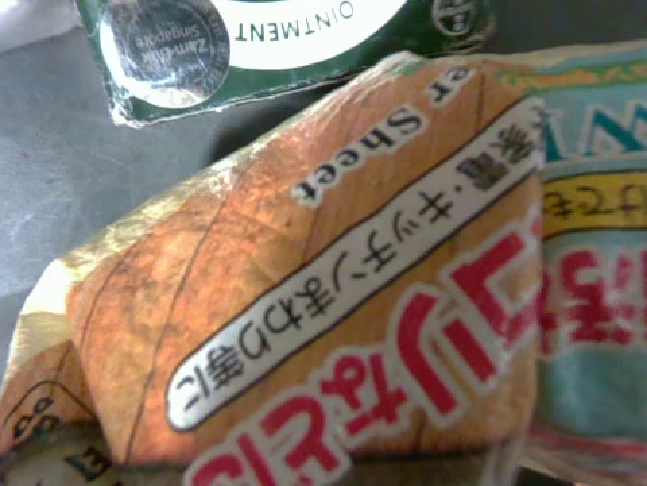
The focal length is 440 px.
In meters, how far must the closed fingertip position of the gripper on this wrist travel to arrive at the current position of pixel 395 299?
0.041

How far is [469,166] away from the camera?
0.071 metres

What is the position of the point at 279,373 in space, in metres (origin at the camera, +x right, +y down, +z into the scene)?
(-0.007, 0.020, 0.066)

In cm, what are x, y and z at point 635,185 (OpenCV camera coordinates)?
(4.9, -0.9, 6.8)

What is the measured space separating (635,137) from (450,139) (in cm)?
3.0

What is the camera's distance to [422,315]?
0.064m

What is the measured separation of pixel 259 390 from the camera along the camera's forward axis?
65 millimetres

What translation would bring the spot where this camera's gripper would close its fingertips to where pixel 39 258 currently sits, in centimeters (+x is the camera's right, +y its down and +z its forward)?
(-8.2, -2.9, 3.3)

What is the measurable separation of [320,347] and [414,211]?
1.03 inches

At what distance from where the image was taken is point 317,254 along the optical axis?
0.236 feet

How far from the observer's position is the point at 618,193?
0.068 metres

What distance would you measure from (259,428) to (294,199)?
0.038 meters

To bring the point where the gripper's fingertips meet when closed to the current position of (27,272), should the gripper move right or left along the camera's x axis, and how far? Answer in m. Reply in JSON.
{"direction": "left", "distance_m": 0.086}

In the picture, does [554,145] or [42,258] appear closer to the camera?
[554,145]

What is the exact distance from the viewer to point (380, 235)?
0.070 m

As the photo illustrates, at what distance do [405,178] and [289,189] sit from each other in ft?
0.070

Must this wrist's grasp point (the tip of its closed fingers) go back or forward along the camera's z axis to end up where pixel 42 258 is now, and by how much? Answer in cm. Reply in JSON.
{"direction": "forward", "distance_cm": 3.3}

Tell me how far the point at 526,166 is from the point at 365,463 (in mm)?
50

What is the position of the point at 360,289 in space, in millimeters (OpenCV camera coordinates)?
(6, 7, 67)

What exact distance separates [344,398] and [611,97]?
0.068m

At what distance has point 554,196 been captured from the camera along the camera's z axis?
0.071 meters

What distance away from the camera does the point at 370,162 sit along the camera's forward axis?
7.7 cm

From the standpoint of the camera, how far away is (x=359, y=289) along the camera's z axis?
6.7 cm
